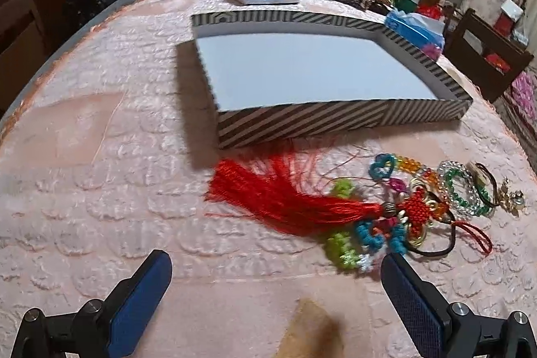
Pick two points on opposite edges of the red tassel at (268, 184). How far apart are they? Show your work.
True size ~ 9.9 cm
Edges: (218, 163), (354, 221)
Size in the image = sqrt((354 - 218)**2 + (221 - 163)**2) = 148 px
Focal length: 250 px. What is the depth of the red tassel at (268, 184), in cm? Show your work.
Depth = focal length * true size / size in the image = 250 * 9.9 / 148 = 16.7 cm
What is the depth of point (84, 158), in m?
0.164
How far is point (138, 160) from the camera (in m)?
0.170
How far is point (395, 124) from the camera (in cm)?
23.4
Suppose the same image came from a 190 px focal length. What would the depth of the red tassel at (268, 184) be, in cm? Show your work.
Depth = focal length * true size / size in the image = 190 * 9.9 / 148 = 12.7 cm
